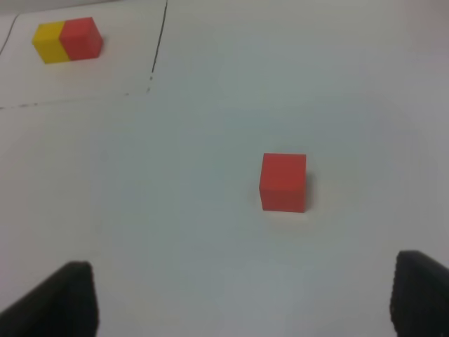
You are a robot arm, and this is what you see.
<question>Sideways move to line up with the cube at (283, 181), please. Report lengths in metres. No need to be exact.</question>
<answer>right 0.05</answer>
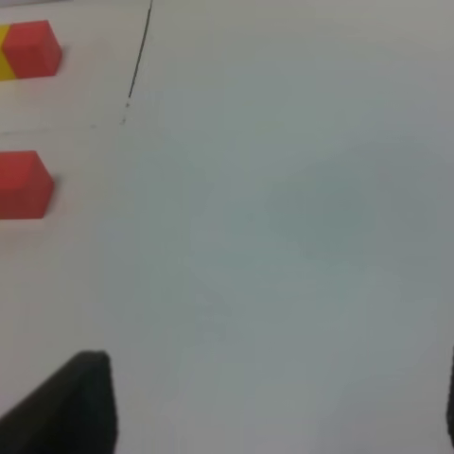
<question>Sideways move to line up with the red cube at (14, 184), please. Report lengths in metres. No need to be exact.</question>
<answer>left 0.19</answer>
